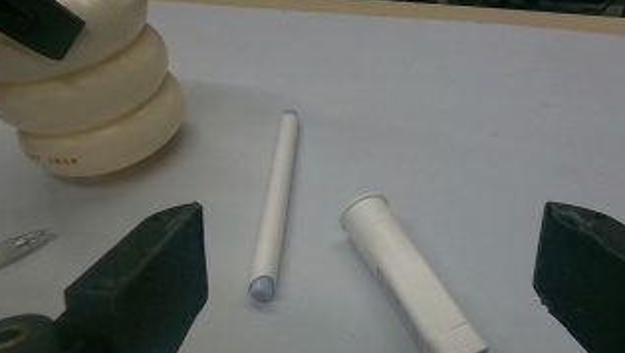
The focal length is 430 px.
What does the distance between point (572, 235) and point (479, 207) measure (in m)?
0.148

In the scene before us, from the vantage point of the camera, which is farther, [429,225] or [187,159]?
[187,159]

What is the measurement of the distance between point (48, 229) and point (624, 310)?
0.895ft

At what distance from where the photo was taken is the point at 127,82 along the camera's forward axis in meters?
0.225

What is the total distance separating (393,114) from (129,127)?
16.6 cm

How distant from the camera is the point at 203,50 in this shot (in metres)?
0.406

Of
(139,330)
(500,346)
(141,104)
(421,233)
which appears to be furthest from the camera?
(141,104)

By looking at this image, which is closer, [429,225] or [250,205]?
[429,225]

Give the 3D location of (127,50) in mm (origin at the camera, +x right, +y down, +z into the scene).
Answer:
(-93, -63, 225)

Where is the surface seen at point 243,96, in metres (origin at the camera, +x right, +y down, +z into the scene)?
(-0.053, -0.061, 0.337)

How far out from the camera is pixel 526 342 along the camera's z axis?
167 millimetres

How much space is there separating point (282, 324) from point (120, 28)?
0.162 m

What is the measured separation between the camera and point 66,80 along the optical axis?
21.3cm

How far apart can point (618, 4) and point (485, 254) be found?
1.856 m

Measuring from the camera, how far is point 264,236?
0.213m

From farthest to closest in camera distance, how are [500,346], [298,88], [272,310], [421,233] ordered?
1. [298,88]
2. [421,233]
3. [272,310]
4. [500,346]

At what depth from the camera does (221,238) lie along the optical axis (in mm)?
229

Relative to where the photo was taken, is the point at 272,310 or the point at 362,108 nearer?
the point at 272,310

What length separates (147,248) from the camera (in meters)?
0.075

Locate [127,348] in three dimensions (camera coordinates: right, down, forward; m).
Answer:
(-0.028, 0.026, 0.064)

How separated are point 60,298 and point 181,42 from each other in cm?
28.5

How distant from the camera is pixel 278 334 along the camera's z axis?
0.183 m

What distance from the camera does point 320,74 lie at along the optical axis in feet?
1.144
